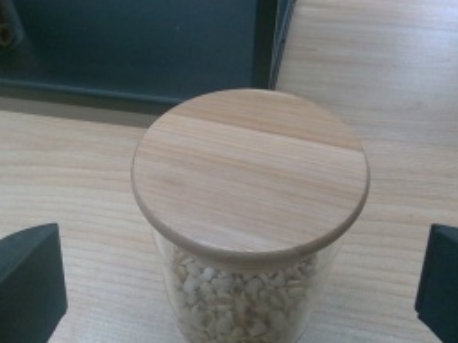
<question>Looking at the picture, what's the actual width of the round pale wooden lid?
[A] 0.030 m
[B] 0.014 m
[C] 0.061 m
[D] 0.007 m</question>
<answer>[C] 0.061 m</answer>
<question>Find the distance between the round pale wooden lid and the camera.
[A] 0.104 m
[B] 0.212 m</question>
<answer>[A] 0.104 m</answer>
